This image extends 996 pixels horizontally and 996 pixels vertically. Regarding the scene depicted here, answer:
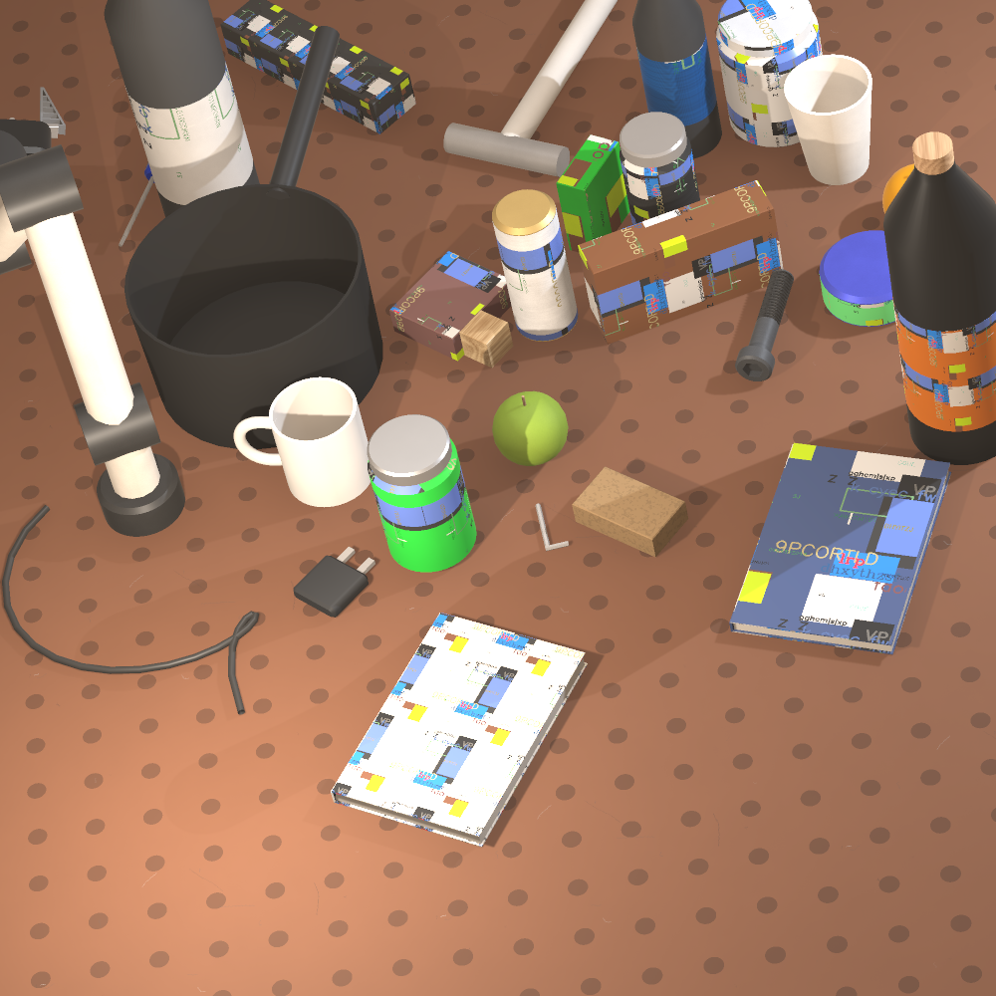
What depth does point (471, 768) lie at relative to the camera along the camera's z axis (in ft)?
10.46

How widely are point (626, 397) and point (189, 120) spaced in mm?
451

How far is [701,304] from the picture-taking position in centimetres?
348.6

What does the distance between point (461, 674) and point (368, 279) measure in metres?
0.39

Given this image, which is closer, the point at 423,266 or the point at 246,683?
the point at 246,683

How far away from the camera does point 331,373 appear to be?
11.263 feet

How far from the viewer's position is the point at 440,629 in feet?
10.78

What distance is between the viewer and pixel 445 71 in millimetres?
3741

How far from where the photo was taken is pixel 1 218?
3.24 meters

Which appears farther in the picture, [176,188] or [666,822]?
[176,188]

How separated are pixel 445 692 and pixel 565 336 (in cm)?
39.6

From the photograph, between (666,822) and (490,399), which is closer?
(666,822)

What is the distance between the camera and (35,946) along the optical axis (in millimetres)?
3159

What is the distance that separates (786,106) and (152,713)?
30.41 inches

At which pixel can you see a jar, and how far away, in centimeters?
(420,493), 326.9 centimeters

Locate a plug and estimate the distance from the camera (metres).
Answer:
(333, 584), 3.337 metres

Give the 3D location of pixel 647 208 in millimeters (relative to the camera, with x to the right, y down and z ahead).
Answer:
(125, -242, 3490)

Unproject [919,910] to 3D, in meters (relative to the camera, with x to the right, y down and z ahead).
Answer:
(0.308, 0.302, 3.051)

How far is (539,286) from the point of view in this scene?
3443 mm
